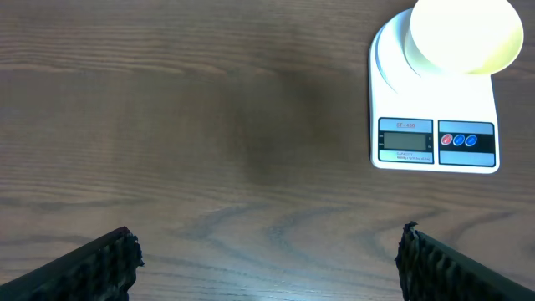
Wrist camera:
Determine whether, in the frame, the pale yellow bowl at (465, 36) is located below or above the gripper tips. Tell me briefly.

In the frame, the pale yellow bowl at (465, 36) is above the gripper tips.

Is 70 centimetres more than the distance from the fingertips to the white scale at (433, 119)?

yes

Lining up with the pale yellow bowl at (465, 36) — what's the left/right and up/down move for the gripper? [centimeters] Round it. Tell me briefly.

Move the gripper 24 centimetres right and 5 centimetres up.

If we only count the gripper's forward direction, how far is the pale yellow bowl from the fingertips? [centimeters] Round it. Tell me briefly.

It's 29 centimetres.

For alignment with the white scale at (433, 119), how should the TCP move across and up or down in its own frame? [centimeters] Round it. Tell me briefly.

Move 20 centimetres right and 4 centimetres down.

